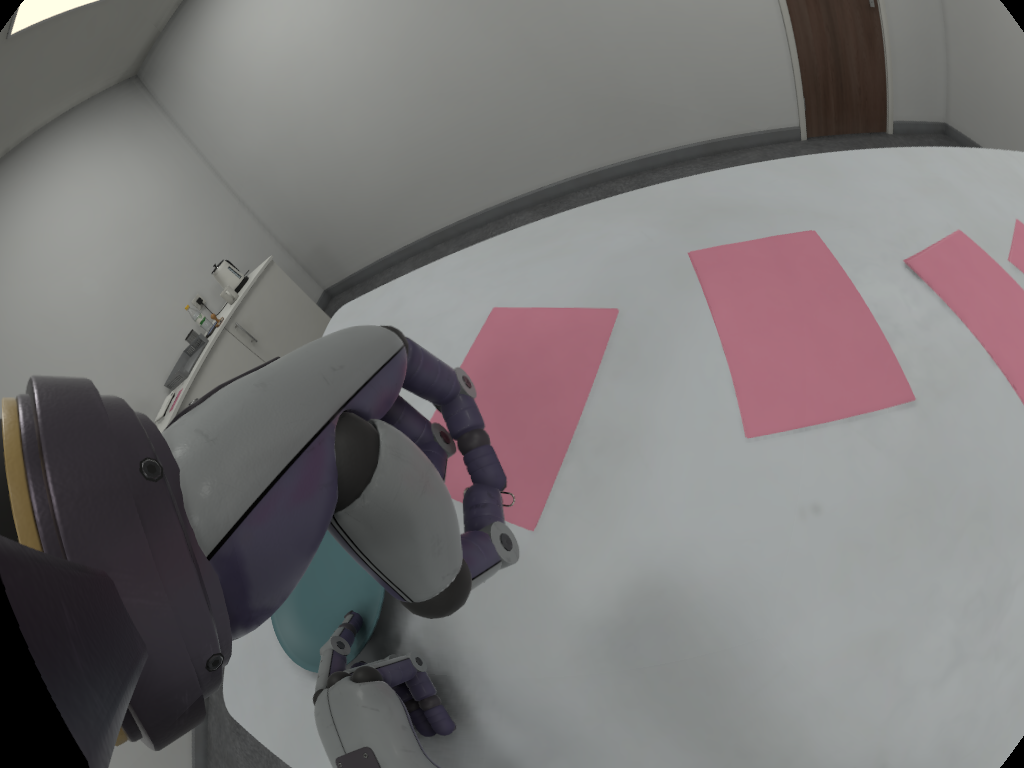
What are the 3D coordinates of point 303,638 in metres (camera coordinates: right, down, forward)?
(-0.199, 0.243, 0.260)

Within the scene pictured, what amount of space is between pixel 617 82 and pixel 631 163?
517 mm

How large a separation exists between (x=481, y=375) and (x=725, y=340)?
0.740ft

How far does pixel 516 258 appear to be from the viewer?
0.463 m

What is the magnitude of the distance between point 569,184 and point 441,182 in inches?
31.42

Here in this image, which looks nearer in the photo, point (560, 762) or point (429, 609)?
point (429, 609)

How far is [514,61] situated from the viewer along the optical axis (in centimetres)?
146.2

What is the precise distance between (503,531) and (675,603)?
0.131 metres

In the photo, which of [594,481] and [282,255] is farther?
[282,255]

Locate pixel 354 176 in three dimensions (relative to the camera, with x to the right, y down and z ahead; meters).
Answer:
(-1.025, -1.351, 2.031)

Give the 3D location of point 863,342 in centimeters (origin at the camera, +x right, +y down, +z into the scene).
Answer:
(27.6, -3.3, 20.1)

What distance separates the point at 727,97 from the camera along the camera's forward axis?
1443 mm

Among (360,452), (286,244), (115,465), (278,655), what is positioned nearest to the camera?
(115,465)

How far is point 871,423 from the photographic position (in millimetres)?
172

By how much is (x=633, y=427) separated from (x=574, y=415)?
4.9 cm

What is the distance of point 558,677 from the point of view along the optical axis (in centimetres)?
18.3

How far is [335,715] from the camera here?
13.1 centimetres

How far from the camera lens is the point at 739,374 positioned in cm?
24.4

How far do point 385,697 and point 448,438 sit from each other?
0.491 ft

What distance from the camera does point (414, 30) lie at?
1.296 m

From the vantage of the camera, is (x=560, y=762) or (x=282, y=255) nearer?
(x=560, y=762)

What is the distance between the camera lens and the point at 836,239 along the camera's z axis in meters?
0.258

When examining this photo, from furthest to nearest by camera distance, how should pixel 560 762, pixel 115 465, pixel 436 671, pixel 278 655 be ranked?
pixel 278 655 → pixel 436 671 → pixel 560 762 → pixel 115 465
